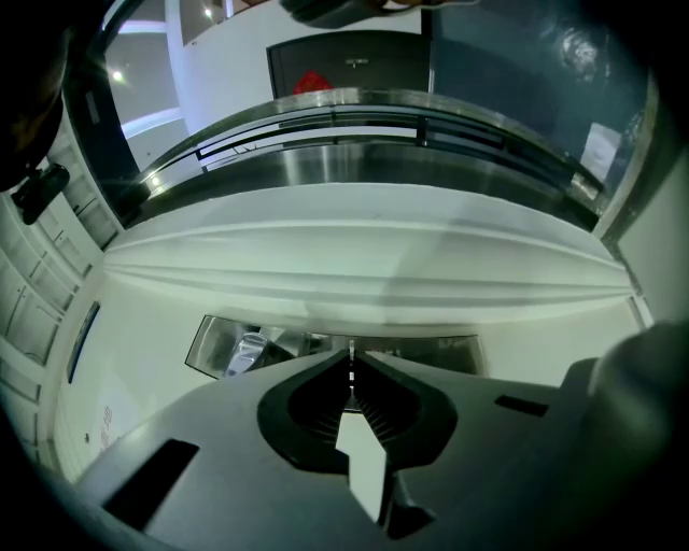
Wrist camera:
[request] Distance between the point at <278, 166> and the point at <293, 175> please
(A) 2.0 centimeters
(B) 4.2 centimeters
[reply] (B) 4.2 centimeters
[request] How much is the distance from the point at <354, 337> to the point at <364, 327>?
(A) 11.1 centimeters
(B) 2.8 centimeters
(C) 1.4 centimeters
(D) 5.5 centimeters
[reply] (C) 1.4 centimeters
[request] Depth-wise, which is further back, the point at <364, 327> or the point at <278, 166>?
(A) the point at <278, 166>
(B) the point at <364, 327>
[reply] (A) the point at <278, 166>
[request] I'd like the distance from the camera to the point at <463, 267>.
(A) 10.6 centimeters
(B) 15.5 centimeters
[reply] (B) 15.5 centimeters
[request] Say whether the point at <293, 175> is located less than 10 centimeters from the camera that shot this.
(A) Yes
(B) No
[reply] (B) No
